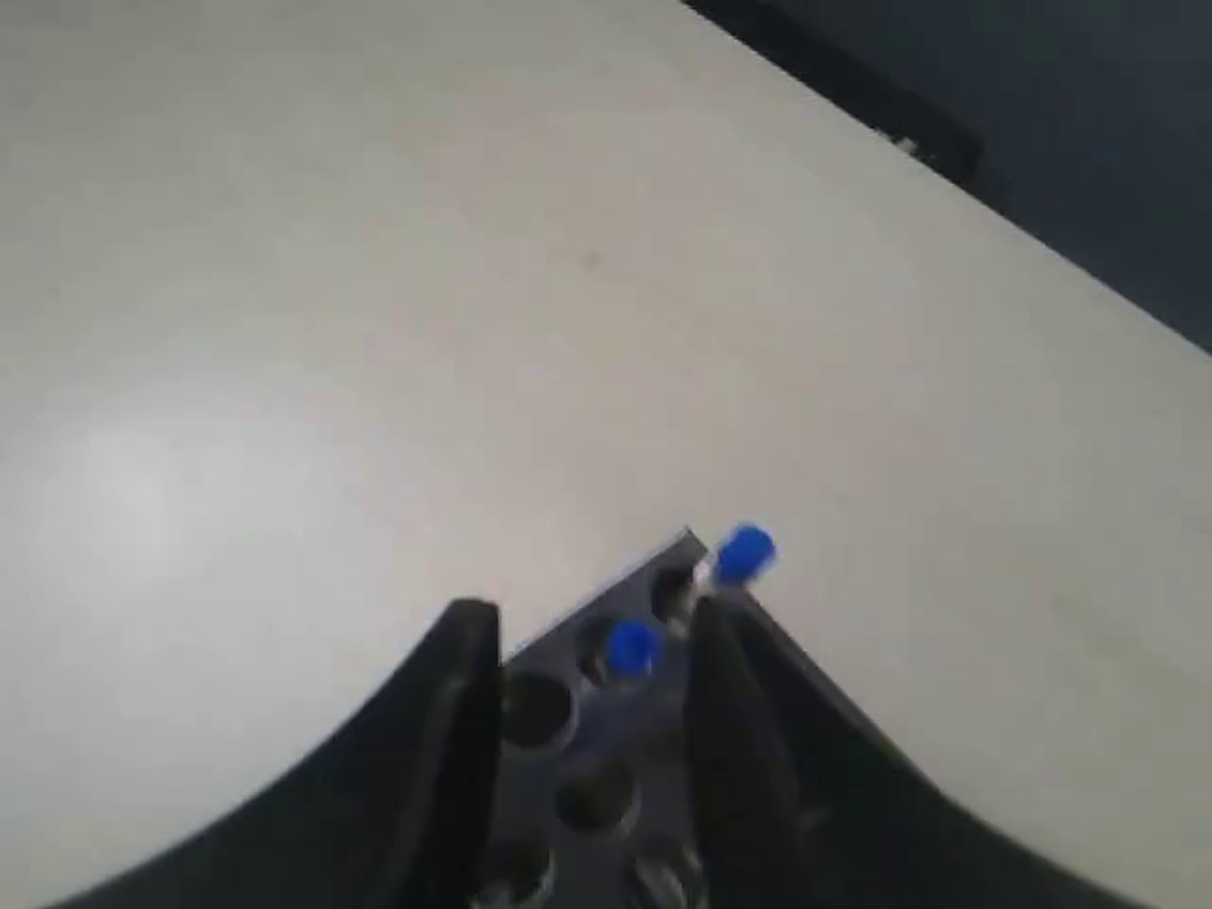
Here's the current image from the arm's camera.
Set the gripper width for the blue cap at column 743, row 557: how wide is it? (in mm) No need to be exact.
12

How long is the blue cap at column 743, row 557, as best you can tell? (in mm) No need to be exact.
18

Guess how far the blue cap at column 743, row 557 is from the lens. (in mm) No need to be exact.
234

